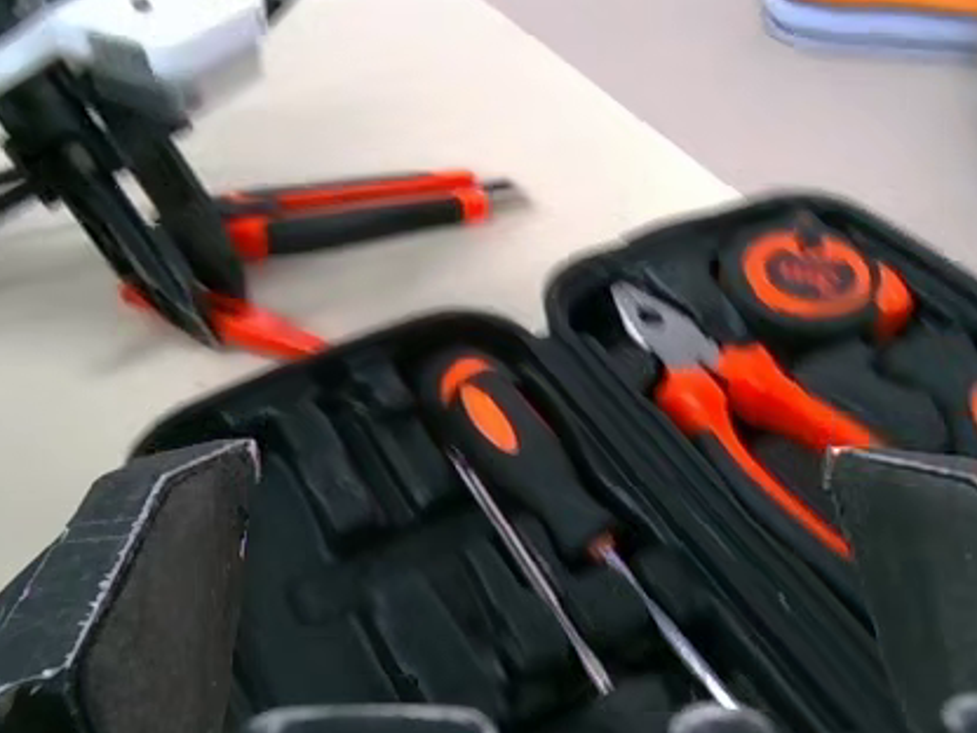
To pick up the screwdriver handle near x=489, y=419, how wide is it across?
A. 10.4 cm
B. 2.7 cm
C. 20.5 cm
D. 5.3 cm
Answer: B
What's the z-distance of the screwdriver handle near x=489, y=419 from the camera?
A. 10.1 cm
B. 29.4 cm
C. 50.1 cm
D. 17.2 cm
Answer: B
